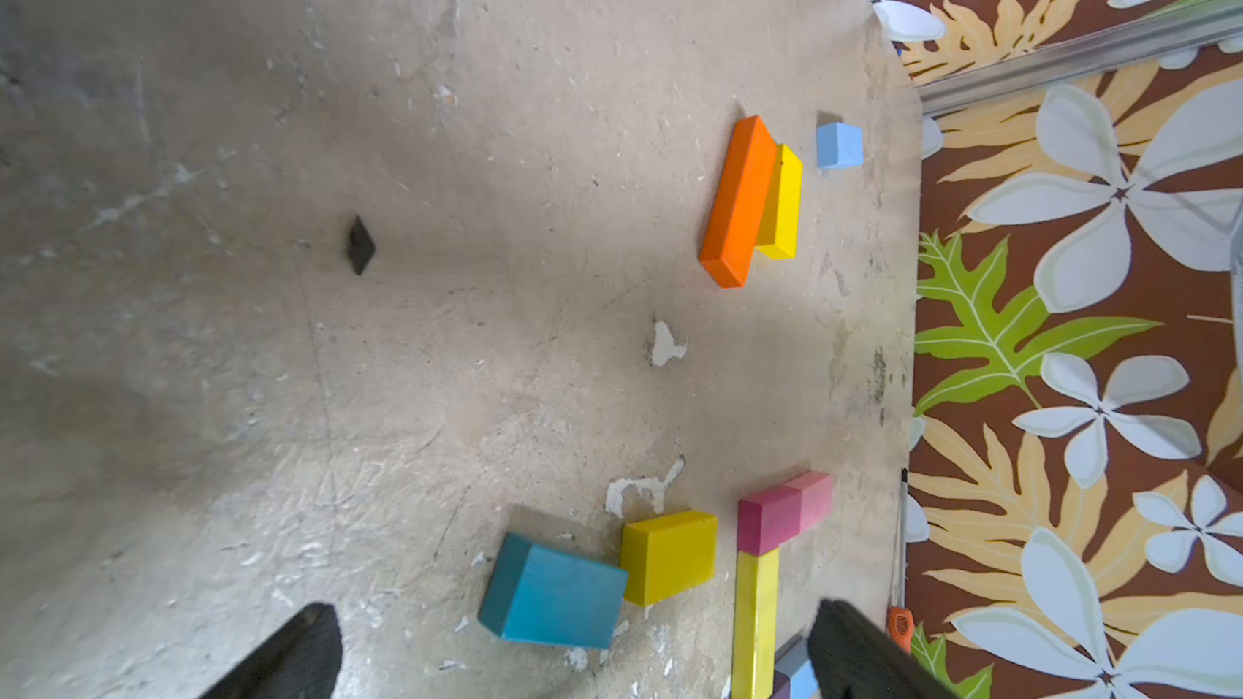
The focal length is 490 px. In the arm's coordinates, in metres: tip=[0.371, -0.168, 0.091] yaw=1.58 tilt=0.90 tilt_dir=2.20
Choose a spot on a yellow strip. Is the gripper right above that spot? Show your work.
Yellow strip: pixel (755, 629)
Spot straight below the gripper: (401, 531)
Gap right in the image ~ 0.216 m
Gap up in the image ~ -0.106 m
Image right, in the arm's axes = (cos(yaw), sin(yaw)) = (cos(1.58), sin(1.58)) = (-0.009, 1.000)
Image up, in the arm's axes = (-sin(yaw), cos(yaw)) = (-1.000, -0.009)
Move = gap right * image right + gap up * image up = 0.216 * (-0.009, 1.000) + (-0.106) * (-1.000, -0.009) = (0.104, 0.217) m
Target = tip + move = (0.371, -0.168) + (0.104, 0.217) = (0.475, 0.049) m
Length of the move = sqrt(0.104**2 + 0.217**2) = 0.241 m
Lined up (within 0.02 m)? 0.241 >= 0.02, so no
